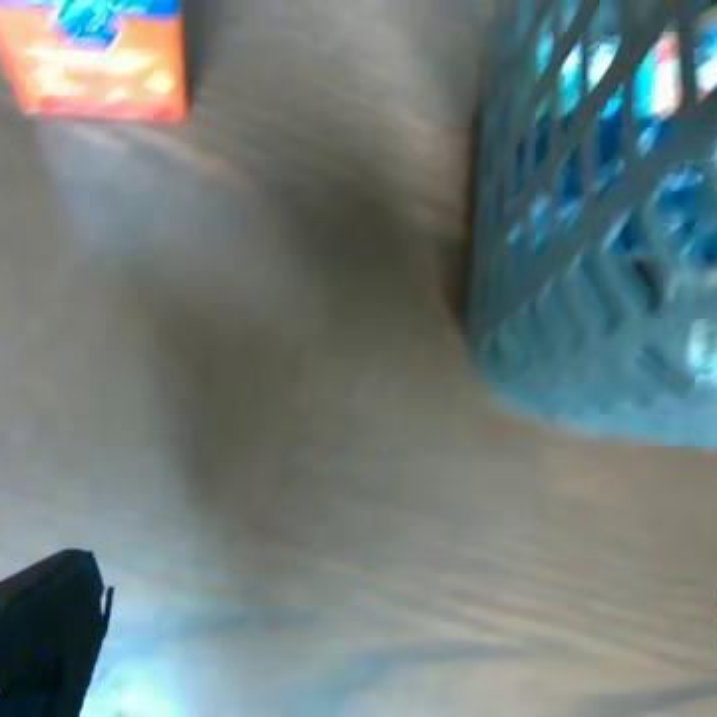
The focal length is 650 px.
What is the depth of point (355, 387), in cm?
30.0
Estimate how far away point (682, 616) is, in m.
0.322
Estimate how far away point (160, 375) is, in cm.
27.6
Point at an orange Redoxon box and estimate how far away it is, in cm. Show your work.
Position in the image: (86, 50)
Opposite edges: (0, 60), (184, 60)
Apparent span = 184 - 0 = 184 px
Physical span: about 7.0 cm
Depth = focal length * physical span / apparent span = 650 * 7.0 / 184 = 24.7 cm
